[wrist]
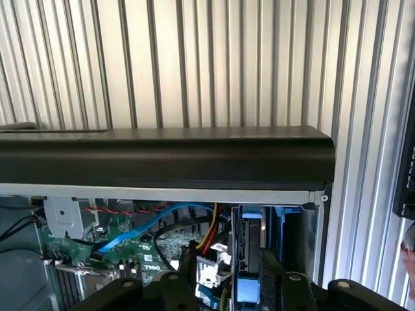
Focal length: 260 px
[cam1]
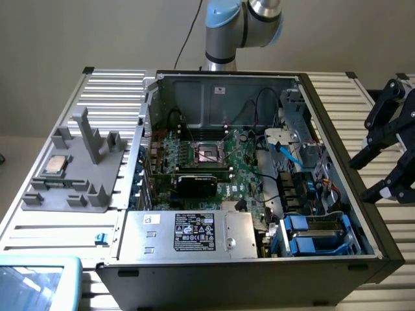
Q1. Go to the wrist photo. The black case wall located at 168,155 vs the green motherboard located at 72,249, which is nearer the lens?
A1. the black case wall

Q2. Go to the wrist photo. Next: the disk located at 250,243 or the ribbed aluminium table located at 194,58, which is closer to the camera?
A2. the disk

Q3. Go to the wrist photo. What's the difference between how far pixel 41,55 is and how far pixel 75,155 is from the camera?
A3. ~15.8 centimetres

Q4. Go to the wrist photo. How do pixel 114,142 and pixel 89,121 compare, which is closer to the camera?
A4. pixel 114,142

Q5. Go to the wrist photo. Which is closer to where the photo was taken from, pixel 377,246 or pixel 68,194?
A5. pixel 68,194

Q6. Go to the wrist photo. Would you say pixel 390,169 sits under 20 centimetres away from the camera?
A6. no

